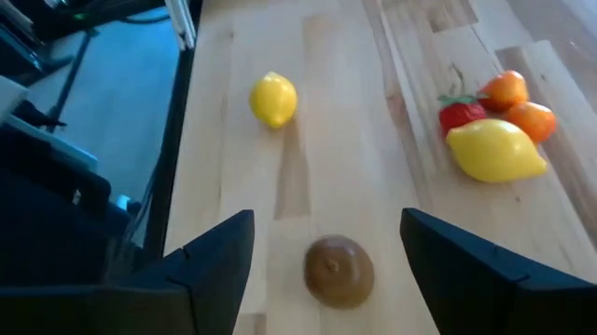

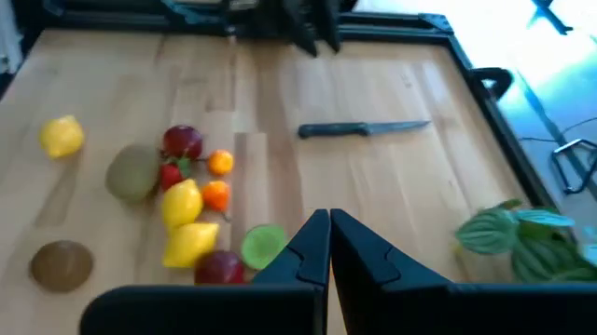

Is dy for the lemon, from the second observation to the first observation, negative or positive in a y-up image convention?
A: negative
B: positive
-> B
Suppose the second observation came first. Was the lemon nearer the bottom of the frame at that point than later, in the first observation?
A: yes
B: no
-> A
